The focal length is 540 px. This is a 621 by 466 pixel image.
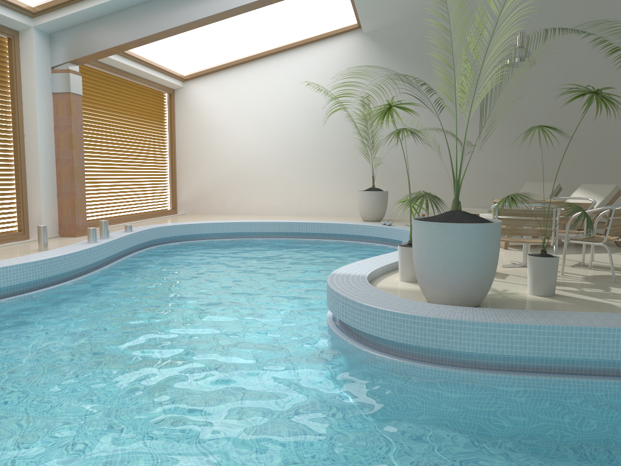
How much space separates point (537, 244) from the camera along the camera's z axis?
7.76 m

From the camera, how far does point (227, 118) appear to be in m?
12.8

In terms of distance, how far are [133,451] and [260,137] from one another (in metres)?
10.8

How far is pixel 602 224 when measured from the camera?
746 cm

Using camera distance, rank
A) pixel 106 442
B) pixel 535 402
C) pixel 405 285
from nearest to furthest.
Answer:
pixel 106 442 → pixel 535 402 → pixel 405 285

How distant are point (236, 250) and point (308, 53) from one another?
18.8ft

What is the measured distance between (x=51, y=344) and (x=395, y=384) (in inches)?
98.1

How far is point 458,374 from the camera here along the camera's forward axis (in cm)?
337

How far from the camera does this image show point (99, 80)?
10286 millimetres

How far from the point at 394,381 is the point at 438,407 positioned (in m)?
0.40

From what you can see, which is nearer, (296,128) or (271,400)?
(271,400)

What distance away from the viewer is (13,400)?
2.95 meters

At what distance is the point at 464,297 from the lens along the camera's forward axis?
12.8 ft

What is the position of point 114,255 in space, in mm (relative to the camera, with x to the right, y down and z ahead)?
(-2823, 319, 7762)

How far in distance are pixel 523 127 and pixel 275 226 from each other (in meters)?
5.88

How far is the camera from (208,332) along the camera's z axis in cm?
424

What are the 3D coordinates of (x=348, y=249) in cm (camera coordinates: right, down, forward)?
(64, 27, 904)

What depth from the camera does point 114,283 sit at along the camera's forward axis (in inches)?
240

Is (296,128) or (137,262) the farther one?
(296,128)

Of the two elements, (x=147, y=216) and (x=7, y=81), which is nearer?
(x=7, y=81)

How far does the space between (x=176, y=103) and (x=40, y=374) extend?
10.6 meters

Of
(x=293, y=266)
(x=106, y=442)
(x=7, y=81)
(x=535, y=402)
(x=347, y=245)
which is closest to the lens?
(x=106, y=442)

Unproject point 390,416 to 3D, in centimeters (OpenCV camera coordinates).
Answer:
(41, 95, 278)
